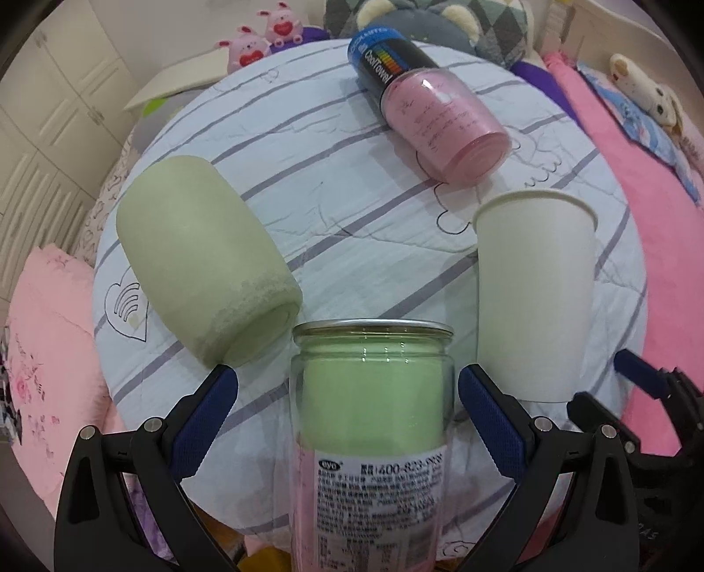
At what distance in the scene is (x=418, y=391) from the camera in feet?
0.266

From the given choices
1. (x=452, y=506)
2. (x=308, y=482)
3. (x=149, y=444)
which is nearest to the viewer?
(x=149, y=444)

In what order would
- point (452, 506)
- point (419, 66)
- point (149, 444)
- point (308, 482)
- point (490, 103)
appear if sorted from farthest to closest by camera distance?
point (490, 103), point (419, 66), point (452, 506), point (308, 482), point (149, 444)

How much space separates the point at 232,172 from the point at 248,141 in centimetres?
3.7

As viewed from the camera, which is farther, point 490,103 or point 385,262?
point 490,103

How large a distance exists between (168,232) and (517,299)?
0.148 meters

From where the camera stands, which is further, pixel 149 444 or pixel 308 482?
pixel 308 482

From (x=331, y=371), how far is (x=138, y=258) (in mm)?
107

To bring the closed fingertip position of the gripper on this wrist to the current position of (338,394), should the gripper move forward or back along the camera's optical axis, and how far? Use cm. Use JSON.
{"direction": "back", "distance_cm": 4.9}

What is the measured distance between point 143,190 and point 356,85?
8.76 inches

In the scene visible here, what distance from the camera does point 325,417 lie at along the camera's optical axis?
0.080 metres

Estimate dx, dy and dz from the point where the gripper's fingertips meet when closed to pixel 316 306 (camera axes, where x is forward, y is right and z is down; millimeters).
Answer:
(21, -16, -25)

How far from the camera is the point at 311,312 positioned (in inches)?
5.94

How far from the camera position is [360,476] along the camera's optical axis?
69mm

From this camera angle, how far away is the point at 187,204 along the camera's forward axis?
0.103m

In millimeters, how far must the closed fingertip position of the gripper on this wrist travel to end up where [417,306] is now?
50

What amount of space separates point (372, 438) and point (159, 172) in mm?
151

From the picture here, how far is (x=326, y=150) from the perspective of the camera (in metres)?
0.189

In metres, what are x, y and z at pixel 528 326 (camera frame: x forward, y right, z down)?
(0.087, 0.070, 0.014)

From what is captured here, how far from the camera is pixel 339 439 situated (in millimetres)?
75

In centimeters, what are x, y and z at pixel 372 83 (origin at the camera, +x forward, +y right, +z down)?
(16.8, 2.1, -16.2)

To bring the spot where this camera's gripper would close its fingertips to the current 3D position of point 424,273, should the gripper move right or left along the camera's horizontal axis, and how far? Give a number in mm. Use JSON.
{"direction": "right", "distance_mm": 45}

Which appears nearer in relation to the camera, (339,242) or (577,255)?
(577,255)

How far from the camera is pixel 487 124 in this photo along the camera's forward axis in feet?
0.395

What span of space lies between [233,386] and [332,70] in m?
0.314

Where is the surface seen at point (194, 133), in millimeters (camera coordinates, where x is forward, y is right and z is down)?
(218, -158, -163)

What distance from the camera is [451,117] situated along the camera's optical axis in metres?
0.126
